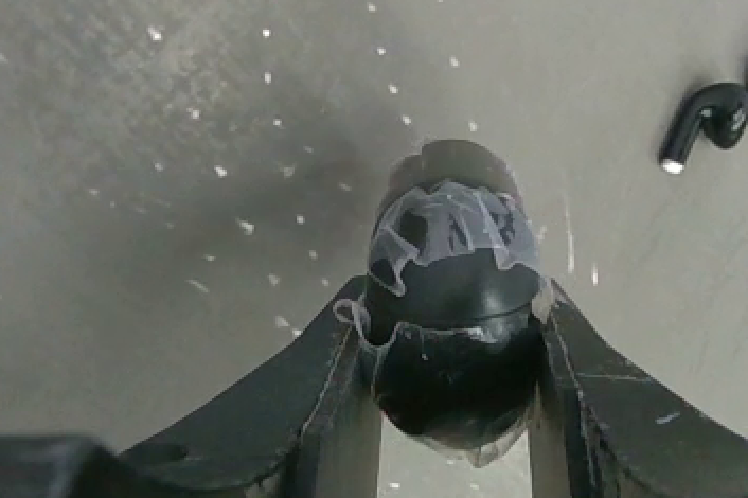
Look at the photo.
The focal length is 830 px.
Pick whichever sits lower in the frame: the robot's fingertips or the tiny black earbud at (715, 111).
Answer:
In the frame, the robot's fingertips appear lower than the tiny black earbud at (715, 111).
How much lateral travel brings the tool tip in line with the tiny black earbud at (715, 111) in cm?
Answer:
Around 7cm to the right.
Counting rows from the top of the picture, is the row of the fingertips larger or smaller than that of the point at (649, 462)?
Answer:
The row number is smaller for the fingertips.
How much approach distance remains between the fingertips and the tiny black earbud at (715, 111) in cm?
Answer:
Approximately 8cm.
